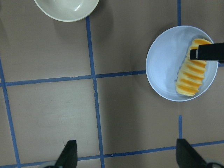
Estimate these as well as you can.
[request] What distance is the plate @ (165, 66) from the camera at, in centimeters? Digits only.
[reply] 45.1
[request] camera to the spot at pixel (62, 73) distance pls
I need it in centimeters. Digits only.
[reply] 43.6
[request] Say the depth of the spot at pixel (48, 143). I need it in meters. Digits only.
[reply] 0.464
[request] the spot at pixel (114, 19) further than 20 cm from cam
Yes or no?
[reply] yes
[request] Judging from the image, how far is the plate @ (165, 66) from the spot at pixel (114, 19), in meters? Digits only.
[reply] 0.188
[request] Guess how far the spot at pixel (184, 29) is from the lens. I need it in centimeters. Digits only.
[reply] 42.1
